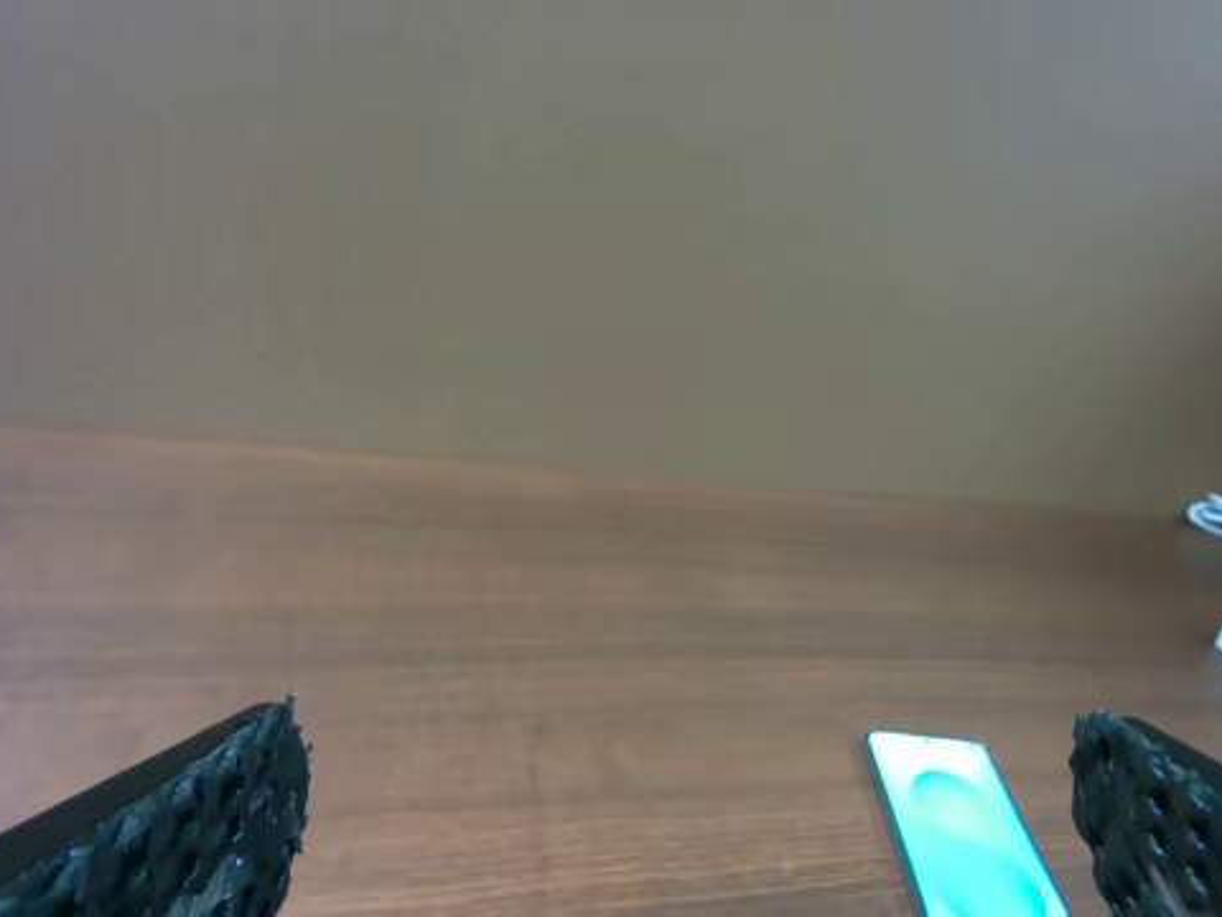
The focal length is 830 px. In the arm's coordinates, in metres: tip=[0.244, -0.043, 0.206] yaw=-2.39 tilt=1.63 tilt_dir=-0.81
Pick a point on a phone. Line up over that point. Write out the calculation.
Phone: at (973, 862)
Spot straight below the gripper: below the image
Error right in the image: about 0.173 m
Error up in the image: about 0.201 m
Image right, in the arm's axes = (cos(yaw), sin(yaw)) = (cos(-2.39), sin(-2.39)) = (-0.731, -0.683)
Image up, in the arm's axes = (-sin(yaw), cos(yaw)) = (0.683, -0.731)
Move = error right * image right + error up * image up = 0.173 * (-0.731, -0.683) + 0.201 * (0.683, -0.731) = (0.011, -0.265) m
Target = tip + move = (0.244, -0.043) + (0.011, -0.265) = (0.255, -0.308) m
Length of the move = sqrt(0.011^2 + (-0.265)^2) = 0.265 m
Lined up to begin with (within 0.02 m)? 0.265 >= 0.02, so no
